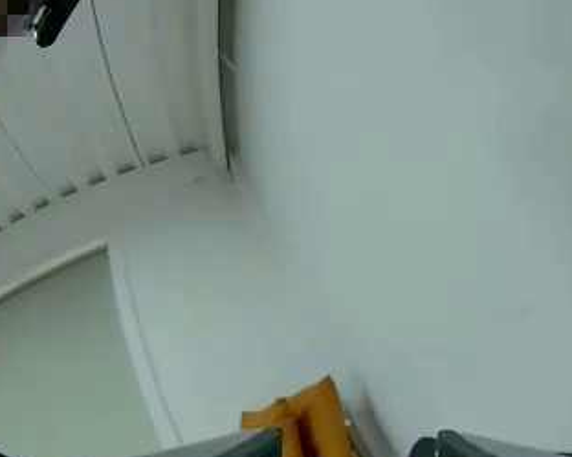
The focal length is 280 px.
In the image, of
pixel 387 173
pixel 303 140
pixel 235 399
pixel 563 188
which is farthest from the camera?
pixel 235 399

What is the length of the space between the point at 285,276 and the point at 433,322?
1259 millimetres

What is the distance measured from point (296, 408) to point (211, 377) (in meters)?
0.585

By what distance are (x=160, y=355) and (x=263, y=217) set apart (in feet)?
3.450

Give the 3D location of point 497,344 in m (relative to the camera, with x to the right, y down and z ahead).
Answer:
(0.368, 0.191, 0.363)

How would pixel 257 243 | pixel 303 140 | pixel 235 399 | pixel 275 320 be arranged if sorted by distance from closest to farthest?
1. pixel 303 140
2. pixel 235 399
3. pixel 275 320
4. pixel 257 243

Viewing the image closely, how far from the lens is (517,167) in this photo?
296mm

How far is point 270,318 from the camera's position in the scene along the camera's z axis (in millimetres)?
1593

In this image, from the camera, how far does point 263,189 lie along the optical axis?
67.00 inches

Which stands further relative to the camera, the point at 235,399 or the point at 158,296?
the point at 158,296

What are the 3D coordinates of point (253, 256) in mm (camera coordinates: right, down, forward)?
(-208, 172, 1831)

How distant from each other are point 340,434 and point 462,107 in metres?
1.106

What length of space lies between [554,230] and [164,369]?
1.764 m

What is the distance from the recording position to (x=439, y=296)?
0.504 m

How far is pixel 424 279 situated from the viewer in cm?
54.2

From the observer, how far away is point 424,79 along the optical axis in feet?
1.399

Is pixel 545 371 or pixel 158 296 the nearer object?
pixel 545 371

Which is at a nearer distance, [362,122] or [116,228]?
[362,122]

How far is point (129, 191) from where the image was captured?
2.070 m

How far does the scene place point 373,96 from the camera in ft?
1.882

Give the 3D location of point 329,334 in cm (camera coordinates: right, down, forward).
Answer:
(20.8, 54.3, 134.8)

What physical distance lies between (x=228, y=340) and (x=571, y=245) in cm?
159.8

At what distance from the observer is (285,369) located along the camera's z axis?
1.420 m
